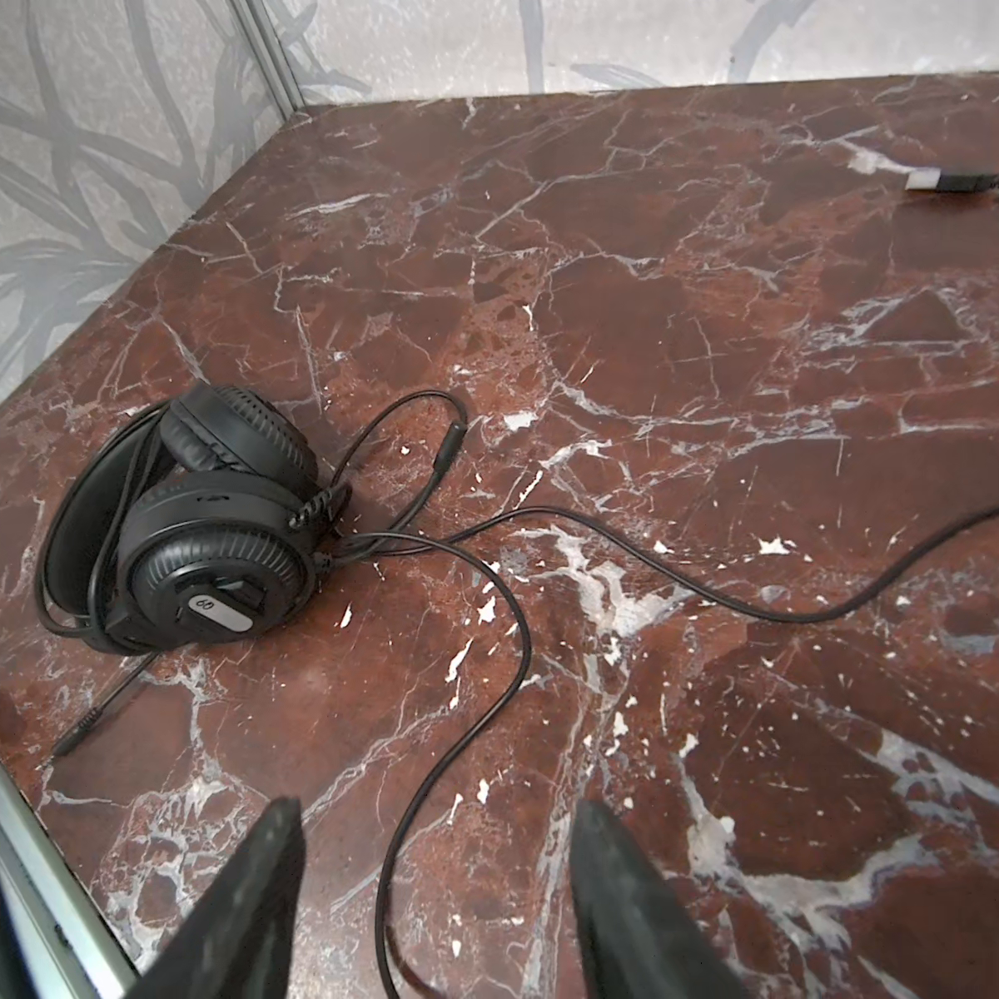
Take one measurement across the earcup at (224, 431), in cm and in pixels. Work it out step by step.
Real span ≈ 8.6 cm
Opposite edges: (165, 414), (315, 458)
Span in pixels = √((315 - 165)² + (458 - 414)²) = 156 px
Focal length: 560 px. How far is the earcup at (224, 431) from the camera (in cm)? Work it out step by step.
Depth = focal length · real span / span in pixels = 560 · 8.6 / 156 = 30.9 cm
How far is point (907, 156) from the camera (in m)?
0.376
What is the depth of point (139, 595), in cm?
28.3
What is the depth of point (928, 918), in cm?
19.2
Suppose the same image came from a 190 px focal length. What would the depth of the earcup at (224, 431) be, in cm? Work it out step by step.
Depth = focal length · real span / span in pixels = 190 · 8.6 / 156 = 10.5 cm
